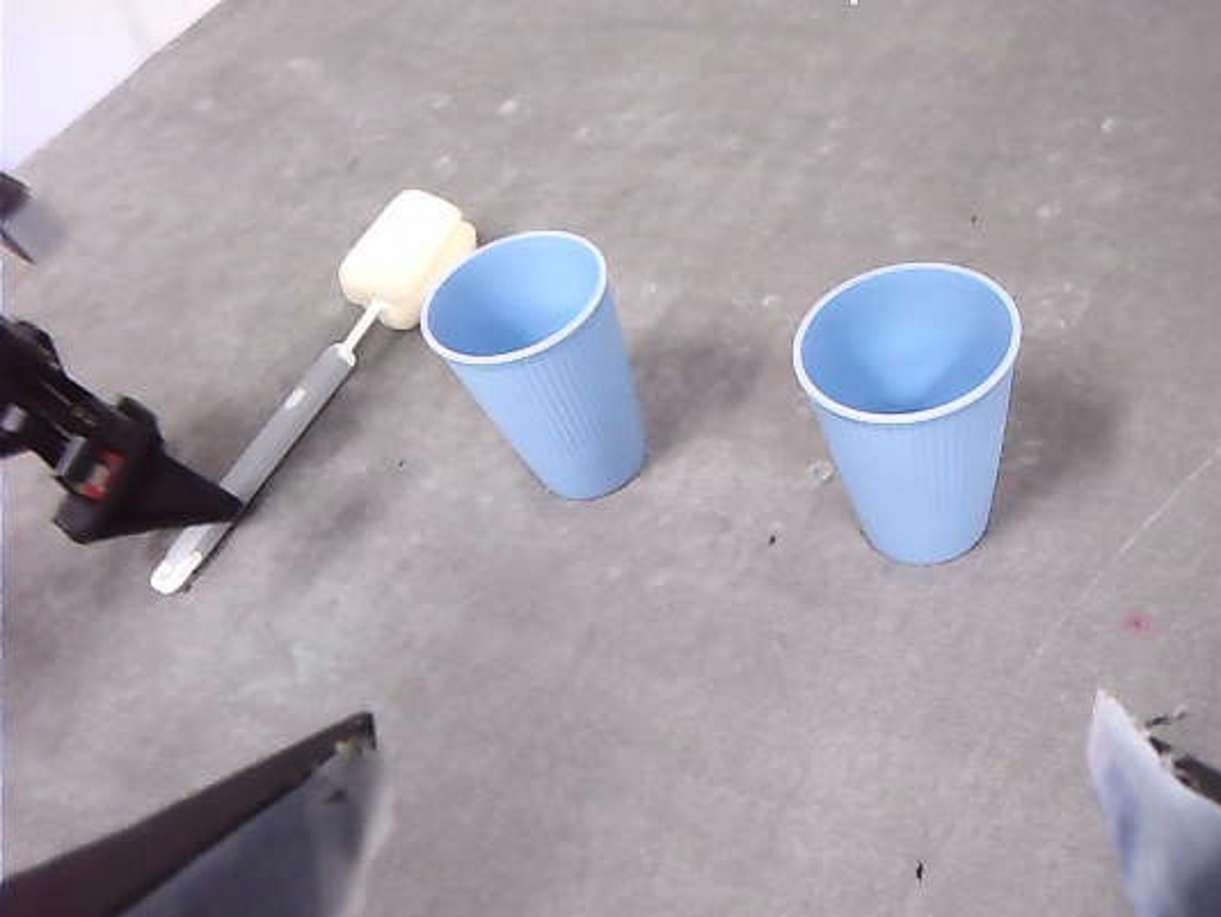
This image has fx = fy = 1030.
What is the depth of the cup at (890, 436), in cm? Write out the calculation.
True span ≈ 11.6 cm
Edges: (873, 543), (919, 263)
Span in pixels = √((919 - 873)² + (543 - 263)²) = 284 px
Distance from the camera = focal length × true span / span in pixels = 1030 × 11.6 / 284 = 42.1 cm
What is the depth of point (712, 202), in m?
0.621
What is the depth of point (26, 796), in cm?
46.8
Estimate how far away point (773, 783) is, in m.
0.398
